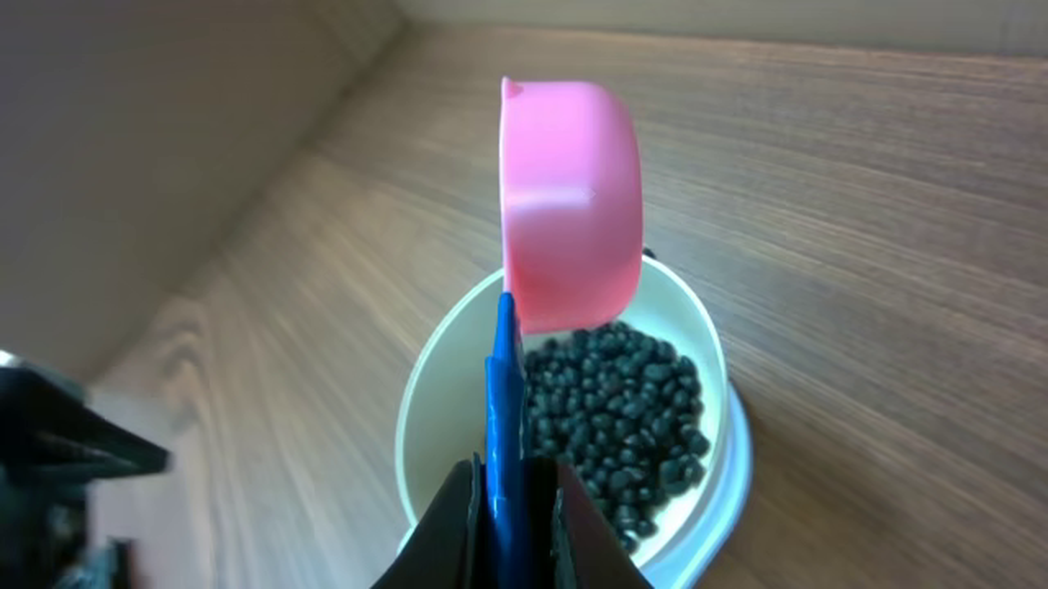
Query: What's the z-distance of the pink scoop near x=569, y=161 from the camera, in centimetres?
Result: 12.6 cm.
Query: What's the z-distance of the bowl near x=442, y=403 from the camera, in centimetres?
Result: 30.0 cm.
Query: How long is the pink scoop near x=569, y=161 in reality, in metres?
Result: 0.064 m.
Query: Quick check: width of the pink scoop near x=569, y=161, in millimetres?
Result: 34 mm.
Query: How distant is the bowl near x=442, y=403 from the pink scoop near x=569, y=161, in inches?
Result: 8.1 in.
